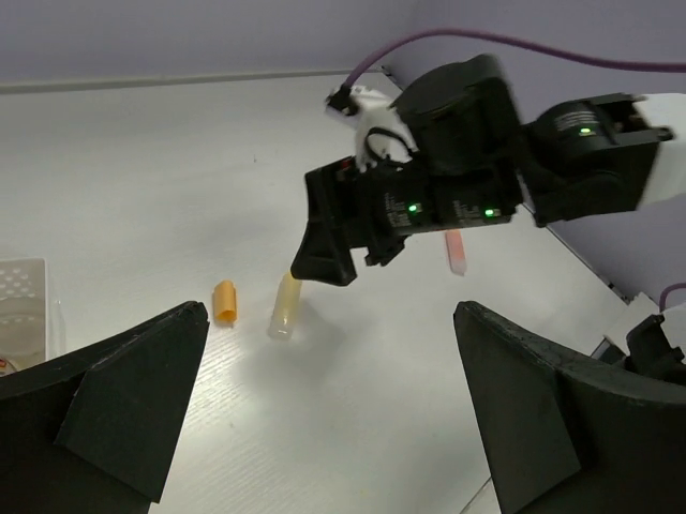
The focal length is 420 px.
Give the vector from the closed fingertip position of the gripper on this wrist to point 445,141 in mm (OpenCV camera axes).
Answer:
(71, -96, 127)

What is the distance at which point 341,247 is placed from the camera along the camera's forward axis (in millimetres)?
350

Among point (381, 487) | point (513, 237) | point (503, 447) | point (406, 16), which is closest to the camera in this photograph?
point (503, 447)

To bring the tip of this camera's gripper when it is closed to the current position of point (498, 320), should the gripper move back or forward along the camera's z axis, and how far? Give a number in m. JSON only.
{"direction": "back", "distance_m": 0.033}

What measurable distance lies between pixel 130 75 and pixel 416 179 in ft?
1.863

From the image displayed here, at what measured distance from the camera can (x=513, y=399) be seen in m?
0.100

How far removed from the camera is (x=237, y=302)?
460 mm

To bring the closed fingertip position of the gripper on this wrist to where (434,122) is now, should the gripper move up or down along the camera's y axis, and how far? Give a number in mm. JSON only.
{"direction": "up", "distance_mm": 107}

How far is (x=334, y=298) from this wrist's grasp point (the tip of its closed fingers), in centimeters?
36.3

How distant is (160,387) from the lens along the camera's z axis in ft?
0.376

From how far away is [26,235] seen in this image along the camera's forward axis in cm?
42.2

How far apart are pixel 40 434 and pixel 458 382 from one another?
482 millimetres

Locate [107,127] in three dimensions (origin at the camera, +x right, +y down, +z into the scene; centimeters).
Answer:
(-31.7, -18.0, 55.2)

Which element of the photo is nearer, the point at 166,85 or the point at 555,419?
the point at 555,419

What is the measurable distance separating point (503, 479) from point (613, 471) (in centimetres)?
5.0

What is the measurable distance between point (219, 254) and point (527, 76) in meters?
0.672

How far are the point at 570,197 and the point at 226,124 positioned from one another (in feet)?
1.715

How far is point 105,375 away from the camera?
0.292 feet

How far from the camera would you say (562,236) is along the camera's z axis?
2.731ft

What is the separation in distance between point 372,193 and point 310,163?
342mm

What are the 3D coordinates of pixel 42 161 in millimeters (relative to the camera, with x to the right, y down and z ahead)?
(-354, -119, 483)

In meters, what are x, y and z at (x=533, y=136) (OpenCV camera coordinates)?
(0.127, -0.086, 0.284)

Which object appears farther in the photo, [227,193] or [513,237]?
[513,237]

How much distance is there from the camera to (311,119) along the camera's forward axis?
28.80 inches

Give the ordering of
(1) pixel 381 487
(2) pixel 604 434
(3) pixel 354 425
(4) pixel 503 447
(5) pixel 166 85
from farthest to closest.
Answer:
(5) pixel 166 85 > (3) pixel 354 425 > (1) pixel 381 487 > (4) pixel 503 447 > (2) pixel 604 434

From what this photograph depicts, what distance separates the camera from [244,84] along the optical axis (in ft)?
2.385

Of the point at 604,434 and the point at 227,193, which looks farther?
the point at 227,193
